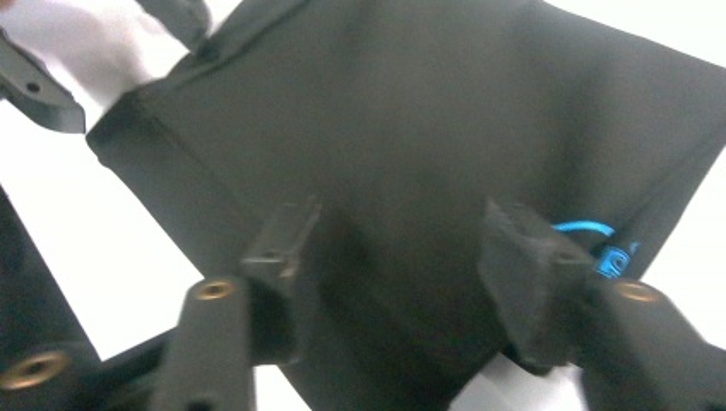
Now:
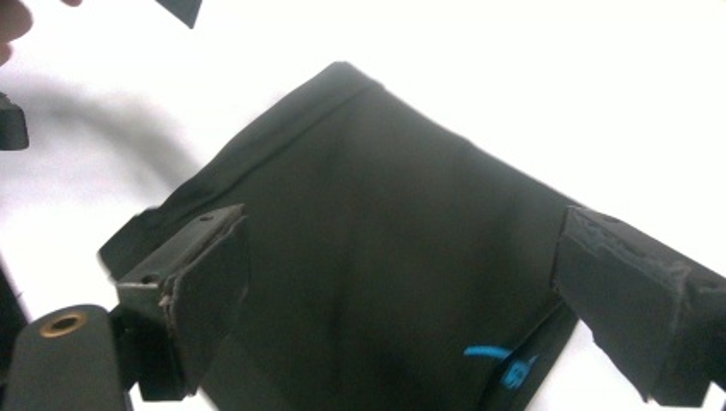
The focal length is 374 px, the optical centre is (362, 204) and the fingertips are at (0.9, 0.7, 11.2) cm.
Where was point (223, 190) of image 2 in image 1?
[233, 53]
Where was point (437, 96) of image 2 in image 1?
out of view
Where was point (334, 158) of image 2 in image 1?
[363, 19]
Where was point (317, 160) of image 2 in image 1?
[342, 21]
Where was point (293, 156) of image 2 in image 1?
[314, 17]
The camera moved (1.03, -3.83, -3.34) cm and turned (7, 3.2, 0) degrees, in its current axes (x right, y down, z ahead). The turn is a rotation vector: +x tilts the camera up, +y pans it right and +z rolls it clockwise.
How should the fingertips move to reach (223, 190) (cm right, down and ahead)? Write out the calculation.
Same point in image 1: (233, 53)
Lens distortion: small
Without the rotation = (233, 53) rotated by (-7, -3.2, 0) degrees = (215, 101)
Disparity in y = 101 - 190 = -89 px
Pixels from centre = 101 - 204 = -103 px
Depth = (focal length * move down - pixels from centre * move ahead) / disparity = (374 * (-3.83) - (-103) * (-3.34)) / (-89) = (-1432.42 - 344.02) / (-89) = -1776.44 / (-89) = 20.0 cm
Right of the camera = (x - centre x) * depth / focal length = (223 - 362) * 20.0 / 374 = -7.4 cm
Down from the camera = (y - centre y) * depth / focal length = (190 - 204) * 20.0 / 374 = -0.7 cm
From the fingertips = (right, down, depth) - fingertips = (-7.4, -0.7, 20.0) - (0.9, 0.7, 11.2) = (-8.3, -1.4, 8.8) cm
Between the fingers? no
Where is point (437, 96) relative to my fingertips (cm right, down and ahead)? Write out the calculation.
Same point in image 1: out of view, so can't triangulate
Depth: about 25.9 cm
Right of the camera = (x - centre x) * depth / focal length = (437 - 362) * 25.9 / 374 = 5.2 cm
Down from the camera = (y - centre y) * depth / focal length = (96 - 204) * 25.9 / 374 = -7.5 cm
From the fingertips = (right, down, depth) - fingertips = (5.2, -7.5, 25.9) - (0.9, 0.7, 11.2) = (4.3, -8.2, 14.7) cm
Between the fingers? no
